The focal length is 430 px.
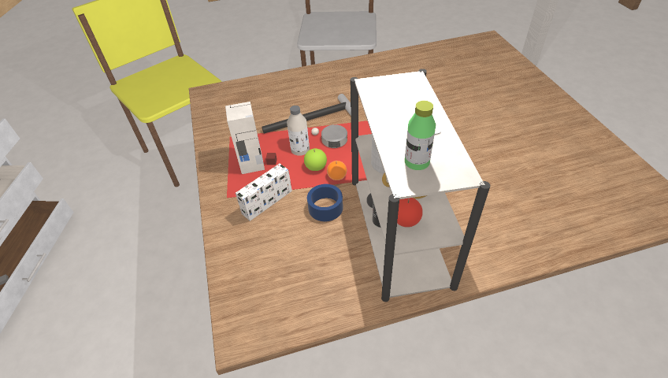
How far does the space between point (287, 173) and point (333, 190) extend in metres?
0.138

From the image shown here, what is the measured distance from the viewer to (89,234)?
2.132 meters

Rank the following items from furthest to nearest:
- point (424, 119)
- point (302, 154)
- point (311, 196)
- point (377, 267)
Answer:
1. point (302, 154)
2. point (311, 196)
3. point (377, 267)
4. point (424, 119)

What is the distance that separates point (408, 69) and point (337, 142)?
1.750ft

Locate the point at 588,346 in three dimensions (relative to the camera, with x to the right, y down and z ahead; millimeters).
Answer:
(965, 600, 1652)

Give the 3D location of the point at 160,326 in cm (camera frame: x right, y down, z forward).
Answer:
(-71.2, 56.4, 178.4)

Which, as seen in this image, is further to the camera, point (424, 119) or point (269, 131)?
point (269, 131)

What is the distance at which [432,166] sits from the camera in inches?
32.44

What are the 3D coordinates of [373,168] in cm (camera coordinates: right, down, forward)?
(9.8, -5.2, 107.7)

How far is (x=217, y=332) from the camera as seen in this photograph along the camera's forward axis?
0.994 m

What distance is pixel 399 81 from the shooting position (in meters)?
1.023

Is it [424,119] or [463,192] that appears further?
[463,192]

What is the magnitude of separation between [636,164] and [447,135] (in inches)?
31.29

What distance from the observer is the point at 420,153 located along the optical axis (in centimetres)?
78.7

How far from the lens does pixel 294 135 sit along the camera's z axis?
52.43 inches

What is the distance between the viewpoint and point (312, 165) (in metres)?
1.301

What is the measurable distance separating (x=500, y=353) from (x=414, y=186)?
1.169 meters

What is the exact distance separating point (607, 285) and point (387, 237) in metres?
1.462

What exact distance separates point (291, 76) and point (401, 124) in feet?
2.981

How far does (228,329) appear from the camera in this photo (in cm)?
99.8

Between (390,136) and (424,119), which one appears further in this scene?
(390,136)

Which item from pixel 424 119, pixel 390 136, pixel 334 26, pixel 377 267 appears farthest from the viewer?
pixel 334 26

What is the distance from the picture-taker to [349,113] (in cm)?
151.2
